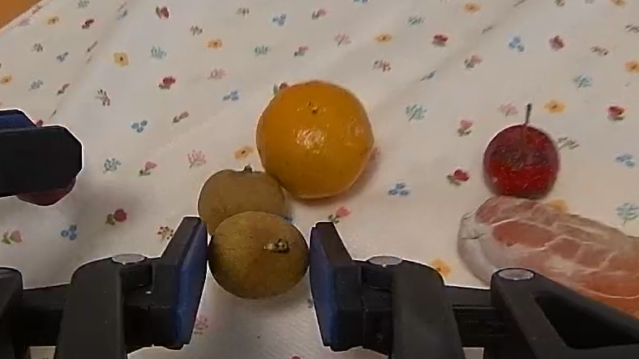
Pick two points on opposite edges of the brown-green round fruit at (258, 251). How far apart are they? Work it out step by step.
Actual span: about 2.1 cm
Edges: (258, 211), (258, 298)
Span in the image = 298 - 211 = 87 px
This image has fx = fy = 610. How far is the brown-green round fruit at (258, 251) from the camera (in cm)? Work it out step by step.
Distance from the camera = focal length * actual span / span in the image = 610 * 2.1 / 87 = 14.7 cm
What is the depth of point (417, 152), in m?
0.215
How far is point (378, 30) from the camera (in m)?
0.278
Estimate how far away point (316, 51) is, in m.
0.271
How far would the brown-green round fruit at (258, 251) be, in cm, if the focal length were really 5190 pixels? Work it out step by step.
Distance from the camera = focal length * actual span / span in the image = 5190 * 2.1 / 87 = 125.3 cm
